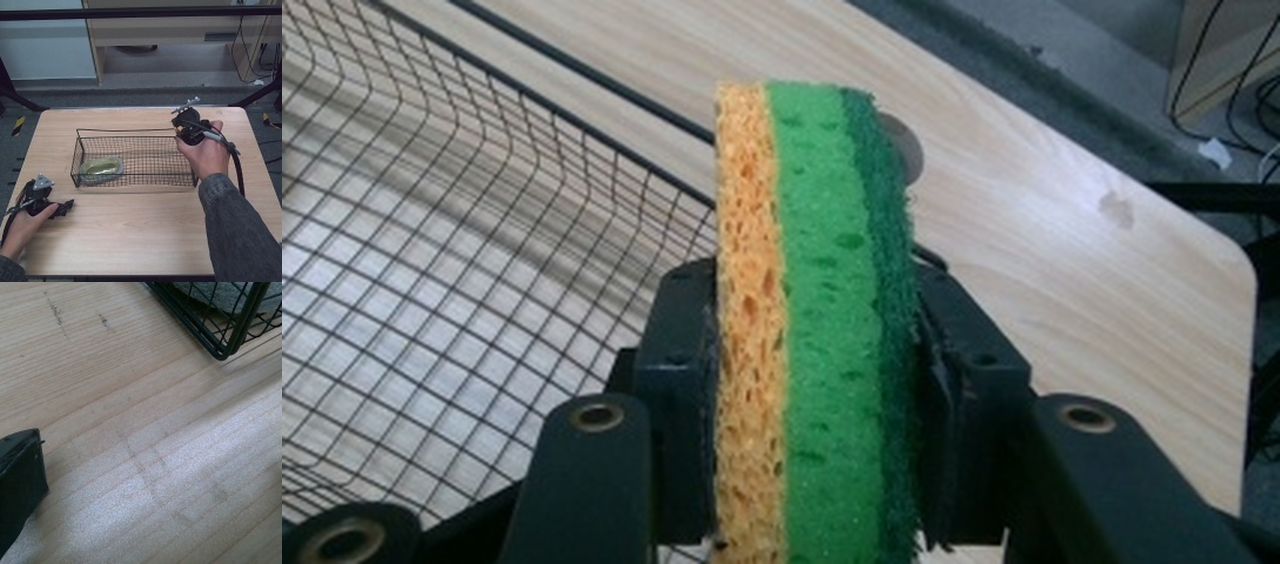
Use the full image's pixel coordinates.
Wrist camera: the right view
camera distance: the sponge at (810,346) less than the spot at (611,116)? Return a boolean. true
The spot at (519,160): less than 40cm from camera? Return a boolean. true
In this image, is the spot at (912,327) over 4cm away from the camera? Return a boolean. true
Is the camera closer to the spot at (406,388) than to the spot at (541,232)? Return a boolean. true
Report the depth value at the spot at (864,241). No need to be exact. 9cm
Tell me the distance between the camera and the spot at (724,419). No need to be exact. 8cm
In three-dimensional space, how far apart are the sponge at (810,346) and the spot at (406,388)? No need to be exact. 22cm
